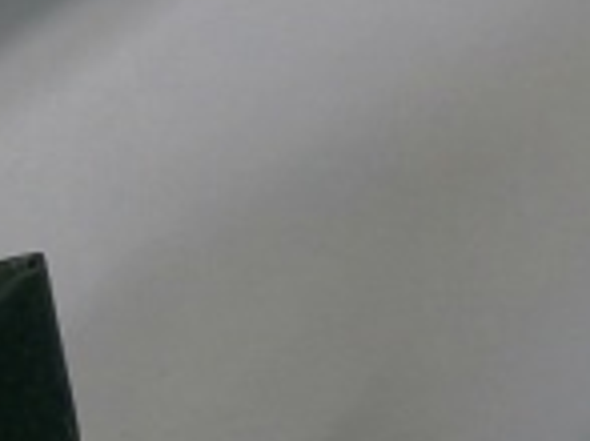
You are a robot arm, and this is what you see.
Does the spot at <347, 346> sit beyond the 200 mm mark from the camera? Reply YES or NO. NO
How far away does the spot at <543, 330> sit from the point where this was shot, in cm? approx. 13.1 cm
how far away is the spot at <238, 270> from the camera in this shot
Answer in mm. approx. 150 mm
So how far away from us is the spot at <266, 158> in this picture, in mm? approx. 162 mm
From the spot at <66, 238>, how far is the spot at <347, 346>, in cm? approx. 5.6 cm
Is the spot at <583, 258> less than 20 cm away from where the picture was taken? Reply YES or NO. YES
